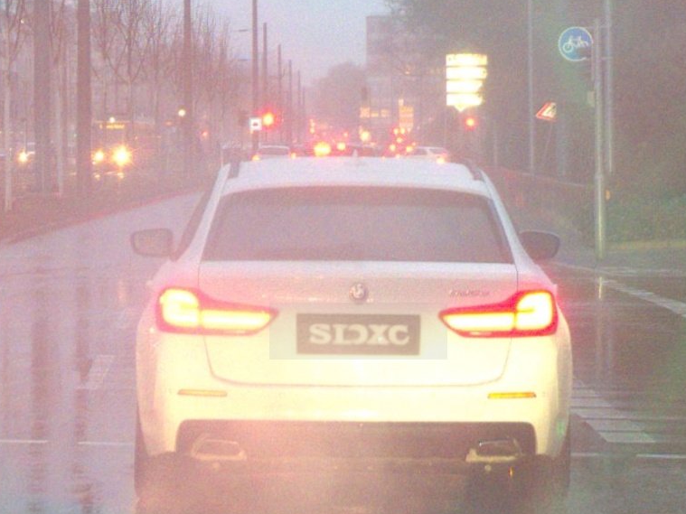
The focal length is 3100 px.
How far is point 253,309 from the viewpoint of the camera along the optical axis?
1208cm

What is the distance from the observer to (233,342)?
12088 mm

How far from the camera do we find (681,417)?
12.0 metres

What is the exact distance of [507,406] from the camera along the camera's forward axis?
39.5 ft

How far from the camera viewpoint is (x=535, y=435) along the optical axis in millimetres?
12116

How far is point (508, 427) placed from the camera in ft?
39.6

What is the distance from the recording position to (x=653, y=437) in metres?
12.1

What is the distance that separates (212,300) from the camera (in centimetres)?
1208
